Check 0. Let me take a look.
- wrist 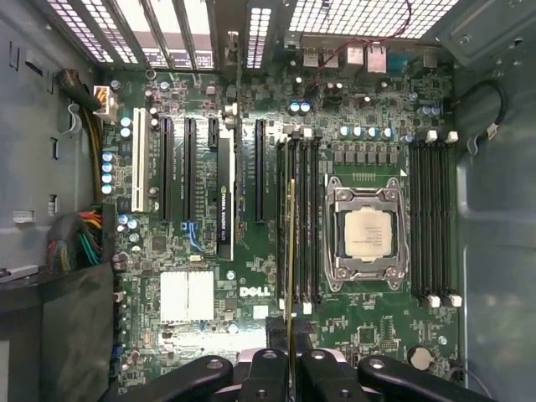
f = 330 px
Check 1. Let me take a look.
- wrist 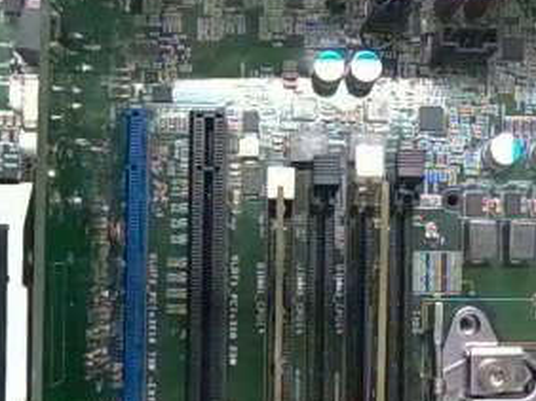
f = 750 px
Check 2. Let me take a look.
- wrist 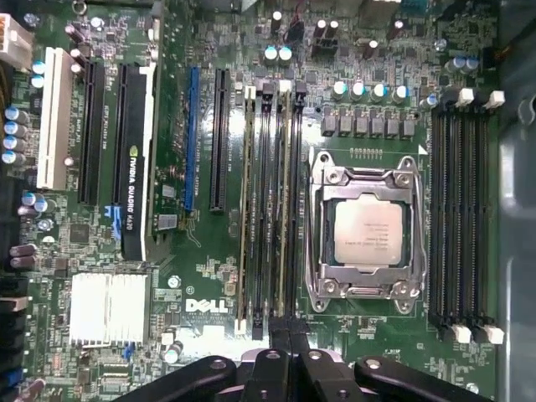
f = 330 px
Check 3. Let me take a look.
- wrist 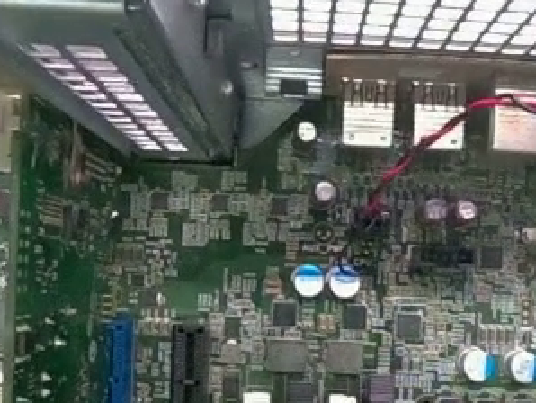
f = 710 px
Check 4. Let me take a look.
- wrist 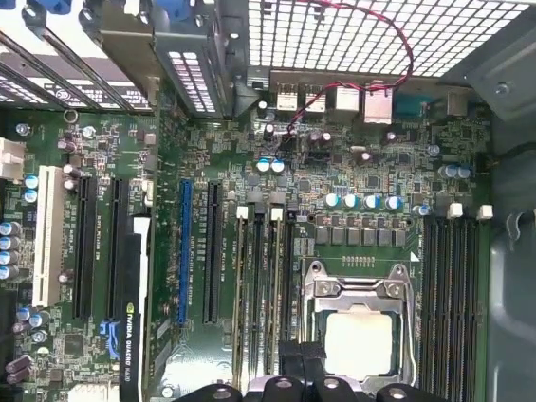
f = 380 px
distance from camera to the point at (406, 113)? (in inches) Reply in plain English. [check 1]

The estimated depth of the point at (406, 113) from the camera is 7.8in.

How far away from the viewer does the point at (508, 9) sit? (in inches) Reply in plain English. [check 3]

Relative to the camera, the point at (508, 9) sits at a depth of 5.2in.

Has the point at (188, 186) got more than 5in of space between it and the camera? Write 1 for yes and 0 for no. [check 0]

1

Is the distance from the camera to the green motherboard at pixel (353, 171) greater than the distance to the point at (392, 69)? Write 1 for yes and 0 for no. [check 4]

1

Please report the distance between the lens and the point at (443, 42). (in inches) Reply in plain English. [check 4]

The distance from the camera to the point at (443, 42) is 7.0in.

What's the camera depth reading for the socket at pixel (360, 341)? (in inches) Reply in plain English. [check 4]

Judging by eye, the socket at pixel (360, 341) is 9.4in from the camera.

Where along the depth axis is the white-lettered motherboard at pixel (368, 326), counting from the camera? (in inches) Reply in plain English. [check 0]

The distance from the camera to the white-lettered motherboard at pixel (368, 326) is 11.8in.

